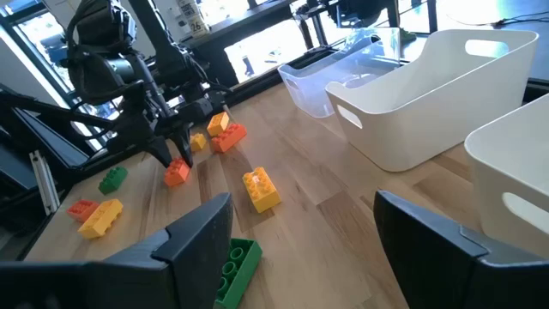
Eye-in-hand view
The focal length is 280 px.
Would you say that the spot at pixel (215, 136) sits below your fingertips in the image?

No.

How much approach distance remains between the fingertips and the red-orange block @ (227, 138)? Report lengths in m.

Projected onto the approach axis, the distance from the fingertips to the red-orange block @ (227, 138) comes to 0.405 meters.

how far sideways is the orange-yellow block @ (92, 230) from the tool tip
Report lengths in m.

The lateral move that lines the hand up with the orange-yellow block @ (92, 230) is 0.298 meters left.

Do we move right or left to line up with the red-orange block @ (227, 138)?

To grasp the red-orange block @ (227, 138), the jaws have to slide left.

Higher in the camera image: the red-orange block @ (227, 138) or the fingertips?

The red-orange block @ (227, 138) is higher in the camera image.

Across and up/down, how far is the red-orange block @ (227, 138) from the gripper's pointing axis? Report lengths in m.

In gripper coordinates, pointing the fingers straight at the red-orange block @ (227, 138) calls for a shift of 0.110 meters left and 0.100 meters down.

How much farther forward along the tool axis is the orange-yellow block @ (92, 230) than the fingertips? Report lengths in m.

Projected onto the approach axis, the distance from the fingertips to the orange-yellow block @ (92, 230) comes to 0.256 meters.

